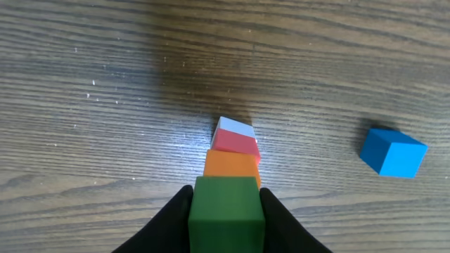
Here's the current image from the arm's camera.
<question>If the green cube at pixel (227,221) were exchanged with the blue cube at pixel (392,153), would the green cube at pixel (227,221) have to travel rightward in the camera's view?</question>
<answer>yes</answer>
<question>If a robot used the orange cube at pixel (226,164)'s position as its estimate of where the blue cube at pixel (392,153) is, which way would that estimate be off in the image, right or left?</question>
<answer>left</answer>
